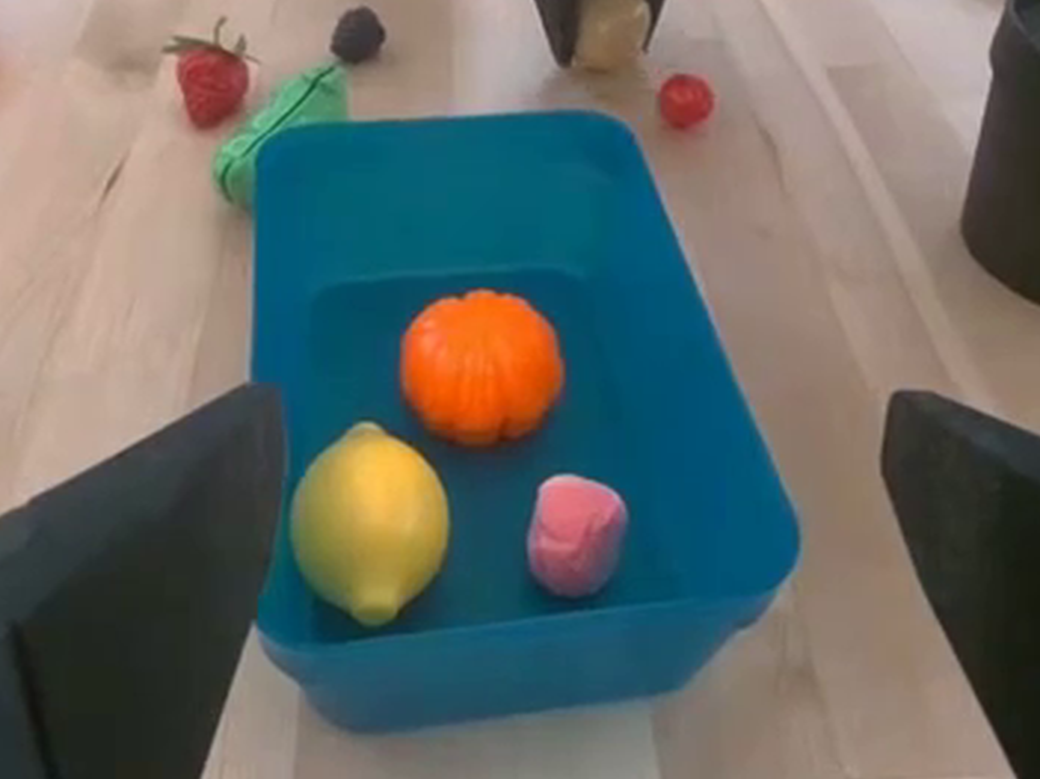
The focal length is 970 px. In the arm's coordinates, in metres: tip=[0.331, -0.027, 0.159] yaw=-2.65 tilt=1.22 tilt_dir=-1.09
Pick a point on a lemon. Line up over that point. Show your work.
Lemon: at (368, 519)
Going straight down, the gripper lands: below the picture
Gap right in the picture ~ -0.037 m
Gap up in the picture ~ 0.081 m
Picture right, in the arm's axes = (cos(yaw), sin(yaw)) = (cos(-2.65), sin(-2.65)) = (-0.882, -0.472)
Picture up, in the arm's axes = (-sin(yaw), cos(yaw)) = (0.472, -0.882)
Move = gap right * picture right + gap up * picture up = -0.037 * (-0.882, -0.472) + 0.081 * (0.472, -0.882) = (0.071, -0.054) m
Goal = tip + move = (0.331, -0.027) + (0.071, -0.054) = (0.402, -0.081) m
Distance to move = sqrt(0.071**2 + (-0.054)**2) = 0.089 m
Already lined up (within 0.02 m)? 0.089 >= 0.02, so no
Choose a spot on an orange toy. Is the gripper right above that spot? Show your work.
Orange toy: at (487, 362)
Going straight down, the gripper lands: below the picture
Gap right in the picture ~ -0.007 m
Gap up in the picture ~ 0.142 m
Picture right, in the arm's axes = (cos(yaw), sin(yaw)) = (cos(-2.65), sin(-2.65)) = (-0.882, -0.472)
Picture up, in the arm's axes = (-sin(yaw), cos(yaw)) = (0.472, -0.882)
Move = gap right * picture right + gap up * picture up = -0.007 * (-0.882, -0.472) + 0.142 * (0.472, -0.882) = (0.073, -0.122) m
Goal = tip + move = (0.331, -0.027) + (0.073, -0.122) = (0.404, -0.149) m
Distance to move = sqrt(0.073**2 + (-0.122)**2) = 0.142 m
Lined up (within 0.02 m)? 0.142 >= 0.02, so no
